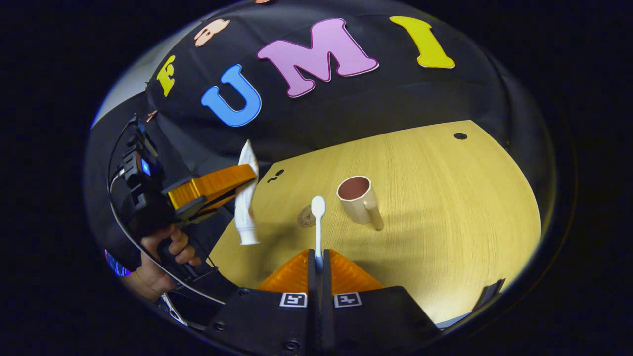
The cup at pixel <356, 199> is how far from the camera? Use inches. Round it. 12
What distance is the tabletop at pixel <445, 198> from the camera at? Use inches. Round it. 11
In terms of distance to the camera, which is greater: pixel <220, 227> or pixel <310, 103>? pixel <220, 227>
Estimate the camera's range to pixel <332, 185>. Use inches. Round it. 21
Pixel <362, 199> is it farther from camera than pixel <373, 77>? No
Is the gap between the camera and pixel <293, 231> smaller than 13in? No
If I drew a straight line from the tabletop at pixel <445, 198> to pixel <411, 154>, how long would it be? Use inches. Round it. 9
